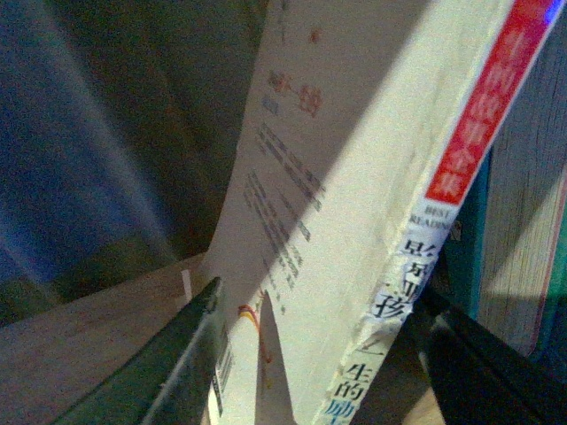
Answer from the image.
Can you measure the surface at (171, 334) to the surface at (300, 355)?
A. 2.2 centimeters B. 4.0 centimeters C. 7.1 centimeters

B.

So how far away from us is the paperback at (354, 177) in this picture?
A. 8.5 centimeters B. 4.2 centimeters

A.

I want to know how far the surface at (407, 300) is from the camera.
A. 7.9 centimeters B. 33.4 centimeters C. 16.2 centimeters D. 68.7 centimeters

A.

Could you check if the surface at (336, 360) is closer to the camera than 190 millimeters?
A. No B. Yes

B.

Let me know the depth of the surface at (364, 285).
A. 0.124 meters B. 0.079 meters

B.

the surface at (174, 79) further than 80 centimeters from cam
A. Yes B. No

B.

